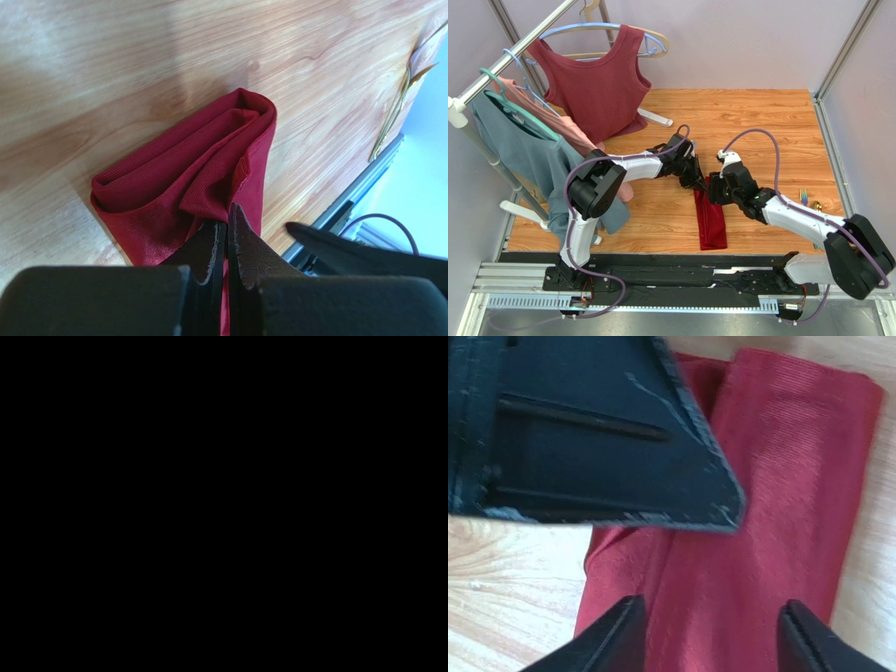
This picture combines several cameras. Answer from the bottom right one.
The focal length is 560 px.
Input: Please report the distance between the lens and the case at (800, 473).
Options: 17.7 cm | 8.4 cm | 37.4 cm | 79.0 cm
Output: 17.7 cm
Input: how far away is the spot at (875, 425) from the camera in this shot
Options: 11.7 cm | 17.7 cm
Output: 17.7 cm
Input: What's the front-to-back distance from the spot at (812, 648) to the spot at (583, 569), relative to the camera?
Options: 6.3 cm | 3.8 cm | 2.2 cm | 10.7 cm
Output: 10.7 cm
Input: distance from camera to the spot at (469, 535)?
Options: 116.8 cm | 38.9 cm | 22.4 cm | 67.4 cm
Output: 22.4 cm
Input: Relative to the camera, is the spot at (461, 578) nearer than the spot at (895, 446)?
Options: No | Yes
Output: No
